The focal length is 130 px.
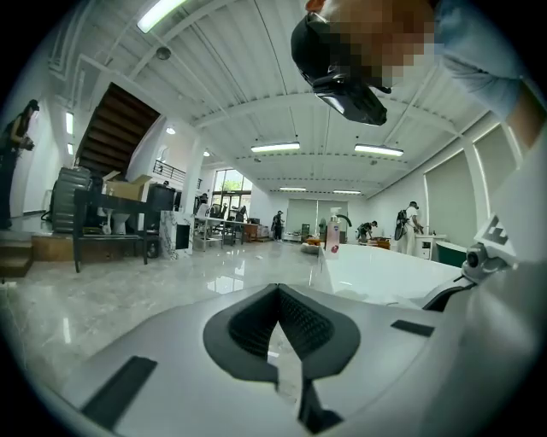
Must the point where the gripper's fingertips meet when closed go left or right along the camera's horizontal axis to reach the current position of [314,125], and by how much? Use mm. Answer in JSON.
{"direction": "right", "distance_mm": 795}

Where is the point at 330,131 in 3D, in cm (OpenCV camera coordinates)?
(118.8, -194.5, 234.1)

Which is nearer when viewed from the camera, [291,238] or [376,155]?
[376,155]

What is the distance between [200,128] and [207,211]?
86.18 inches

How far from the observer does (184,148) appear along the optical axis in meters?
6.32

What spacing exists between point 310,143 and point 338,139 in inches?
26.78

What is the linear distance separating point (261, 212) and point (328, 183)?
120.41 inches

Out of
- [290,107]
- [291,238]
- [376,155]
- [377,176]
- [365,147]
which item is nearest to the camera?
[290,107]

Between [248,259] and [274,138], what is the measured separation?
114.75 inches

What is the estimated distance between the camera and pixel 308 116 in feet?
6.76

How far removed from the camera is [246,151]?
3.54 meters

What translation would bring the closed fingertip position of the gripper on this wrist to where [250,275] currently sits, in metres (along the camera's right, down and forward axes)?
(-0.357, 0.727, 1.609)

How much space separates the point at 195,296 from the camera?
3.151ft

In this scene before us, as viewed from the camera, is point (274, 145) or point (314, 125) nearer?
point (314, 125)

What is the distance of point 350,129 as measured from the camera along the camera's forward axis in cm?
214.3

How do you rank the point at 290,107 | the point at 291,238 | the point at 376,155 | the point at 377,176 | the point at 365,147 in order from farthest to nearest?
1. the point at 291,238
2. the point at 377,176
3. the point at 376,155
4. the point at 365,147
5. the point at 290,107

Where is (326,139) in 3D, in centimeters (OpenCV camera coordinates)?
(120.0, -192.7, 265.3)

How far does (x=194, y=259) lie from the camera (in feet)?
6.62

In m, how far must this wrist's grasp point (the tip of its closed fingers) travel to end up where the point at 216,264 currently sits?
2.21

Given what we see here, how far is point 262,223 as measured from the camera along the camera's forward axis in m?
5.52

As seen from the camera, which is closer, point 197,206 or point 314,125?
point 314,125

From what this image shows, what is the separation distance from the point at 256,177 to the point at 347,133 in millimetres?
3757

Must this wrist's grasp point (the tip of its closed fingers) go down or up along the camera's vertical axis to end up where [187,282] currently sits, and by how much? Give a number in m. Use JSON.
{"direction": "down", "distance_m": 0.636}

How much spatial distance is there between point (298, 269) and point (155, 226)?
9.227 feet

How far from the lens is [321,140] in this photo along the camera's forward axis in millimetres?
2711

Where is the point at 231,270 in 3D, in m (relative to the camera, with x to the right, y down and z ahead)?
(-0.657, 0.754, 1.778)

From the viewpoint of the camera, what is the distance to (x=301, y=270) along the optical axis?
2180mm
